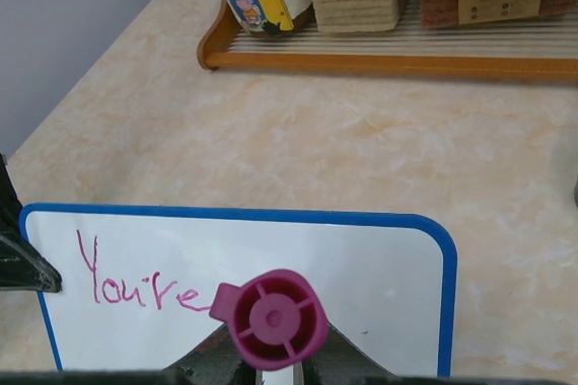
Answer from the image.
The pink marker: how wide in mm? No need to be exact.
=> About 18 millimeters
What distance is the whiteboard from the camera at in mm? No need to be exact.
=> About 262 millimeters
Tell me how far into the scene the rack sits, measured from the camera. Report lengths in mm. No need to be exact.
=> About 394 millimeters
how far the pink marker at (275,316) from the rack at (570,48)
Report lengths in mm. No need to be exact.
=> About 473 millimeters
